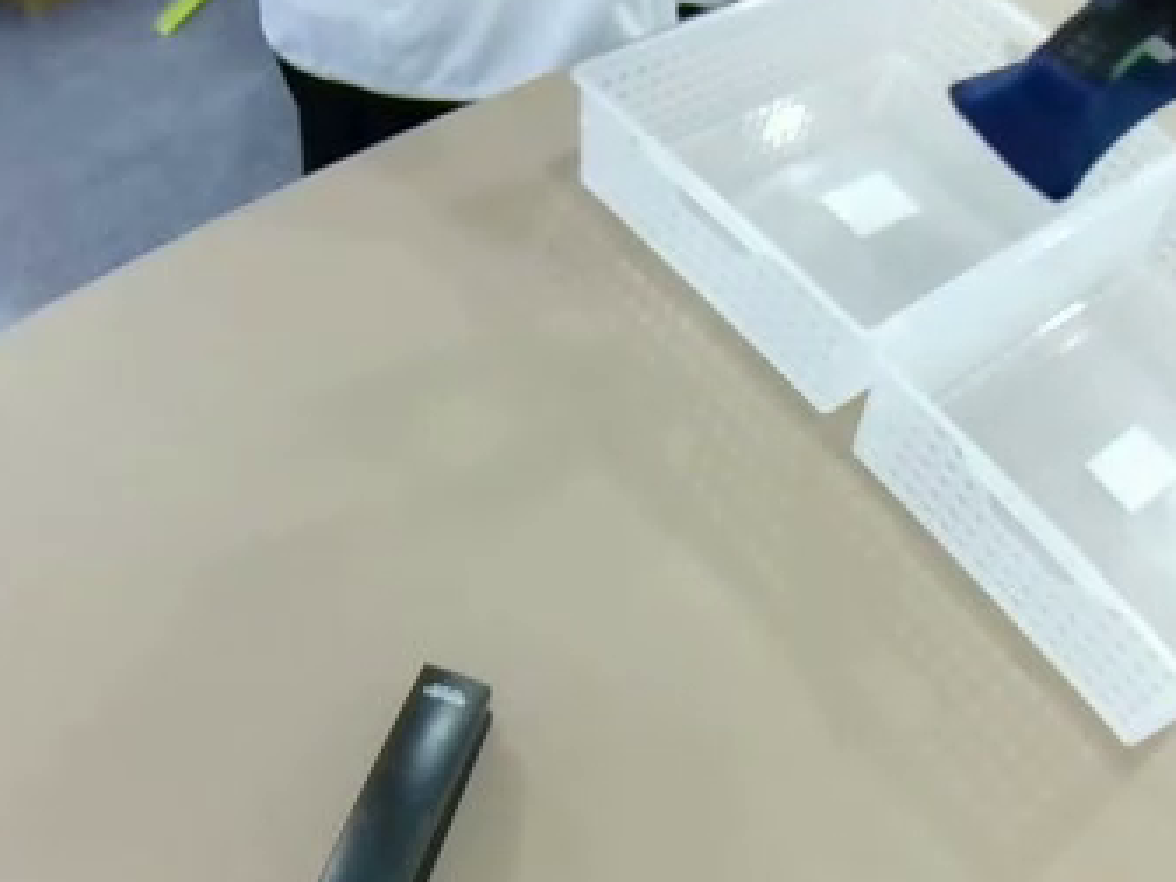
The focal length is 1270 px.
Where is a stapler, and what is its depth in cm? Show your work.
Location: (400, 824)
Edges: (354, 806), (442, 840)
Size in pixels = sqrt((442 - 354)^2 + (840 - 806)^2) = 94 px
True size ≈ 3.4 cm
Distance = focal length * true size / size in pixels = 1270 * 3.4 / 94 = 45.9 cm
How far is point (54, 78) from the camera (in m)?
2.010
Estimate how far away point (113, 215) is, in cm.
185.8
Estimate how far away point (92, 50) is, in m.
2.044
